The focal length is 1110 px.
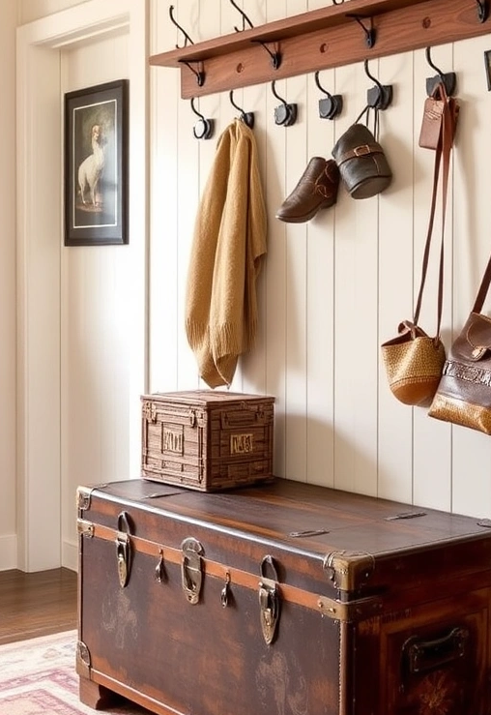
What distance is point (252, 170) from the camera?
3.22 meters

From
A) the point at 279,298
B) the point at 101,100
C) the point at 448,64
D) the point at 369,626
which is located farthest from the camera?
the point at 101,100

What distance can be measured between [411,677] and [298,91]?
162cm

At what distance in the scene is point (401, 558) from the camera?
2340 mm

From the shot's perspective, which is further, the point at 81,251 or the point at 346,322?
the point at 81,251

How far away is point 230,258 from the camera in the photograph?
317 centimetres

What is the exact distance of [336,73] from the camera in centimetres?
301

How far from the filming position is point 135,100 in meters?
3.77

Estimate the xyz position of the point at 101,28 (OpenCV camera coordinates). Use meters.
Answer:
(-0.52, -1.18, 3.97)

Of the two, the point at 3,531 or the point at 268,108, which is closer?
the point at 268,108

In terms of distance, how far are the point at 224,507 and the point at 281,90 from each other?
3.97 feet

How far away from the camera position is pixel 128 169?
391cm

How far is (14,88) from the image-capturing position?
4.36m

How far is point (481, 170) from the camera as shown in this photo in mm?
2646

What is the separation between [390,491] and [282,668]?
64 cm

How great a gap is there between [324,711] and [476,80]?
1.47 m

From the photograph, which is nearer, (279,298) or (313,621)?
(313,621)

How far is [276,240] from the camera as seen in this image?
127 inches

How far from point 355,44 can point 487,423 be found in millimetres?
1089

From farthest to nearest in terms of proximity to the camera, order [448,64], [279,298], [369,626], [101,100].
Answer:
[101,100]
[279,298]
[448,64]
[369,626]

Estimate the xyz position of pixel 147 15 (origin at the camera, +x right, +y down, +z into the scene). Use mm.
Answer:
(-328, -1142, 3697)

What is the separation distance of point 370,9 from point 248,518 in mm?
1295

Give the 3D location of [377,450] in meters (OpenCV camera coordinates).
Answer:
(0.34, 0.24, 2.93)
